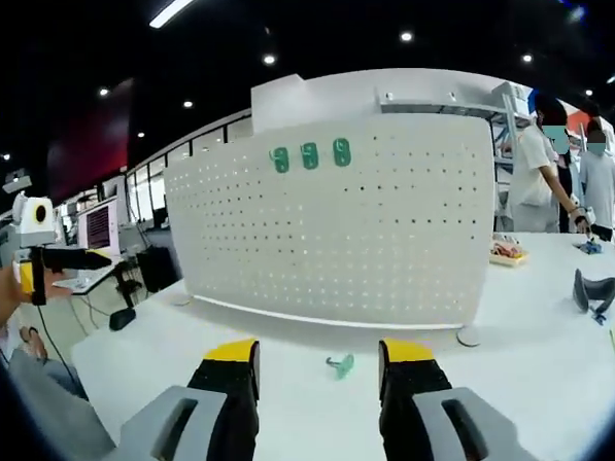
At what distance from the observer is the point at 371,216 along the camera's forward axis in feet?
1.072

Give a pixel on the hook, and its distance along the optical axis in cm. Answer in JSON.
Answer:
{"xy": [339, 366], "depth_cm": 26.4}

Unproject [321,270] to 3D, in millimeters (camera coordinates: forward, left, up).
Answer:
(380, -25, -70)

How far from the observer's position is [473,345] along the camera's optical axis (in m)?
0.251

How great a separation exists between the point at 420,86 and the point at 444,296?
2.870 m

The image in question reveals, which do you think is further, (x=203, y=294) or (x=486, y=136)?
(x=203, y=294)

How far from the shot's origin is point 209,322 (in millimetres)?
432

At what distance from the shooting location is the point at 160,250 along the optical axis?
2155 mm

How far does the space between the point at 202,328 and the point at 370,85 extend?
2.967m

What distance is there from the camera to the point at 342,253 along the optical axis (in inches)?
14.12

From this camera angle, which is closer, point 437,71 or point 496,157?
point 496,157

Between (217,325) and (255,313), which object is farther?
(255,313)

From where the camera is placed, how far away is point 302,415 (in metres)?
0.203

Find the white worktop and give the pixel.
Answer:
(522, 377)

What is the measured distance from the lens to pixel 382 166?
11.89 inches

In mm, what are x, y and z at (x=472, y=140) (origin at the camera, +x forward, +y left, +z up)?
(239, -245, 141)

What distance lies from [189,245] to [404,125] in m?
0.536

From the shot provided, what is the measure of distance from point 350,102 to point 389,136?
2.627 m

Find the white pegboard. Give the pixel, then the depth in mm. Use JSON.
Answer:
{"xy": [337, 235], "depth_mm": 354}

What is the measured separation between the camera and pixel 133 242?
4.162 metres
